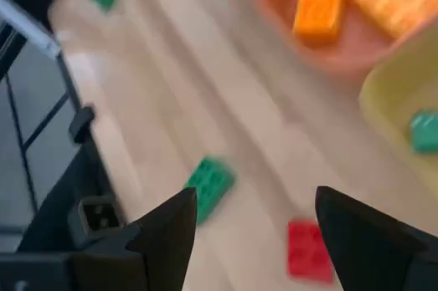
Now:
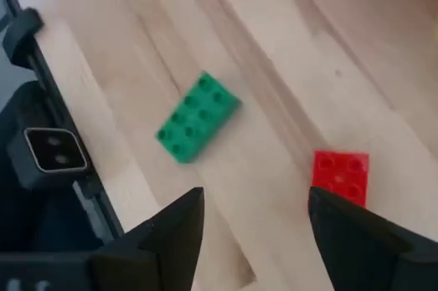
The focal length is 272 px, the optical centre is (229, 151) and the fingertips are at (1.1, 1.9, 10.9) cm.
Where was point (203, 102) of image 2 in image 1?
[204, 180]
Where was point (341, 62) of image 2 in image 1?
[307, 145]
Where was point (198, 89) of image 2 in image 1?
[200, 169]
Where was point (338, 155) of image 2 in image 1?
[305, 227]
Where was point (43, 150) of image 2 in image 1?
[92, 218]
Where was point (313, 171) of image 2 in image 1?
[286, 240]
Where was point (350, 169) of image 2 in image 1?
[315, 239]
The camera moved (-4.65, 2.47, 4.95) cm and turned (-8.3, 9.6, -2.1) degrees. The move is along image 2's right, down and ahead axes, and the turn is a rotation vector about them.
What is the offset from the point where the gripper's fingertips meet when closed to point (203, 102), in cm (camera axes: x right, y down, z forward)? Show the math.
Match in image 1: (204, 180)
Lens distortion: small
With the camera's turn undone = (204, 180) rotated by (8.3, -9.6, 2.1) degrees = (157, 139)
Disparity in x = 157 - 203 = -46 px
Pixels from centre = 157 - 229 = -72 px
Depth = (focal length · move right - pixels from centre · move ahead) / disparity = (272 · (-4.65) - (-72) · 4.95) / (-46) = (-1264.8 - (-356.4)) / (-46) = -908.4 / (-46) = 19.7 cm
Right of the camera = (x - centre x) · depth / focal length = (203 - 229) · 19.7 / 272 = -1.9 cm
Down from the camera = (y - centre y) · depth / focal length = (102 - 151) · 19.7 / 272 = -3.5 cm
From the fingertips = (right, down, depth) - fingertips = (-1.9, -3.5, 19.7) - (1.1, 1.9, 10.9) = (-3.0, -5.4, 8.8) cm
Between the fingers? no
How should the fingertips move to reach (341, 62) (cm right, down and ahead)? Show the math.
Match in image 1: (307, 145)
Lens distortion: small
With the camera's turn undone = (307, 145) rotated by (8.3, -9.6, 2.1) degrees = (261, 108)
Disparity in x = 261 - 341 = -80 px
Pixels from centre = 261 - 229 = 32 px
Depth = (focal length · move right - pixels from centre · move ahead) / disparity = (272 · (-4.65) - 32 · 4.95) / (-80) = (-1264.8 - 158.4) / (-80) = -1423.2 / (-80) = 17.8 cm
Right of the camera = (x - centre x) · depth / focal length = (341 - 229) · 17.8 / 272 = 7.3 cm
Down from the camera = (y - centre y) · depth / focal length = (62 - 151) · 17.8 / 272 = -5.8 cm
From the fingertips = (right, down, depth) - fingertips = (7.3, -5.8, 17.8) - (1.1, 1.9, 10.9) = (6.2, -7.7, 6.9) cm
Between the fingers? no
